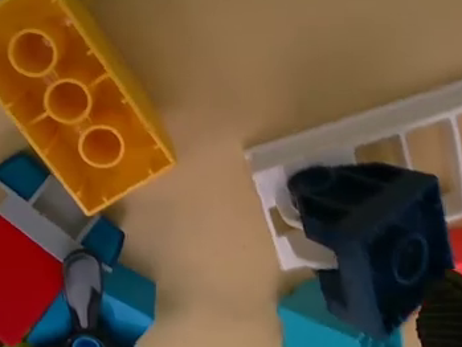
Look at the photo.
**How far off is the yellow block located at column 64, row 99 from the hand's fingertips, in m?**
Distance is 0.076 m.

